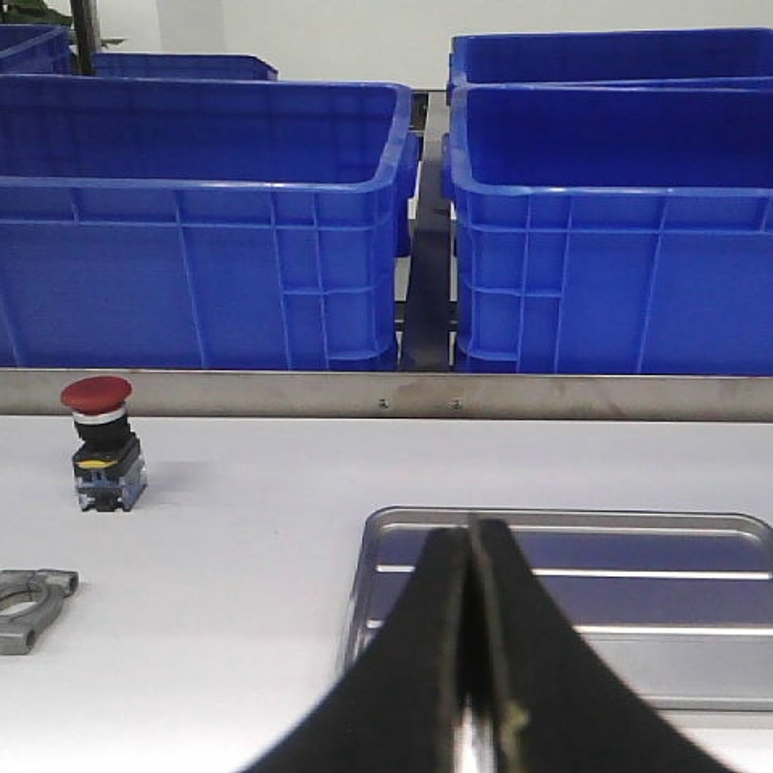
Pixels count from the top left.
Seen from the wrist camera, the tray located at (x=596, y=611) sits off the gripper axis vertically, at 0.19 m down.
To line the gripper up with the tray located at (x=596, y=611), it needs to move 0.07 m to the right.
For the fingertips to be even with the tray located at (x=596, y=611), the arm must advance 0.24 m.
